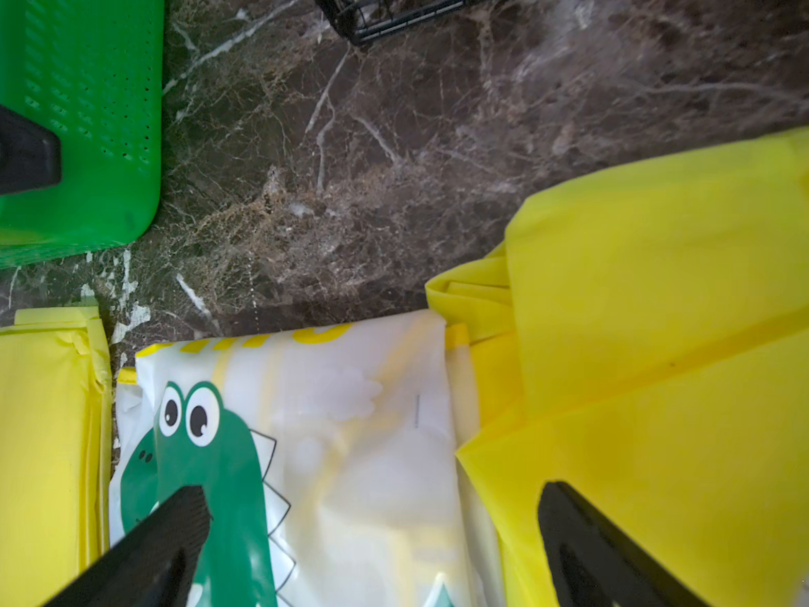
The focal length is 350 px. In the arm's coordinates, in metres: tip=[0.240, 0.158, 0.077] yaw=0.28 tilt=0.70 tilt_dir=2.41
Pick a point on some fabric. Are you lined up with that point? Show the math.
Fabric: at (659, 313)
Spot straight below the gripper: (406, 469)
Offset right in the image ≈ 0.081 m
Offset up in the image ≈ 0.051 m
Image right, in the arm's axes = (cos(yaw), sin(yaw)) = (cos(0.28), sin(0.28)) = (0.961, 0.276)
Image up, in the arm's axes = (-sin(yaw), cos(yaw)) = (-0.276, 0.961)
Move = offset right * image right + offset up * image up = 0.081 * (0.961, 0.276) + 0.051 * (-0.276, 0.961) = (0.064, 0.071) m
Goal = tip + move = (0.240, 0.158) + (0.064, 0.071) = (0.304, 0.229) m
Distance to move = sqrt(0.064^2 + 0.071^2) = 0.096 m
Lined up (within 0.02 m)? 0.096 >= 0.02, so no
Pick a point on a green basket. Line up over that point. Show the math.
Green basket: at (63, 60)
Spot straight below the gripper: (406, 469)
Offset right in the image ≈ -0.171 m
Offset up in the image ≈ 0.179 m
Image right, in the arm's axes = (cos(yaw), sin(yaw)) = (cos(0.28), sin(0.28)) = (0.961, 0.276)
Image up, in the arm's axes = (-sin(yaw), cos(yaw)) = (-0.276, 0.961)
Move = offset right * image right + offset up * image up = -0.171 * (0.961, 0.276) + 0.179 * (-0.276, 0.961) = (-0.214, 0.125) m
Goal = tip + move = (0.240, 0.158) + (-0.214, 0.125) = (0.026, 0.283) m
Distance to move = sqrt((-0.214)^2 + 0.125^2) = 0.248 m
Lined up already (within 0.02 m)? 0.248 >= 0.02, so no
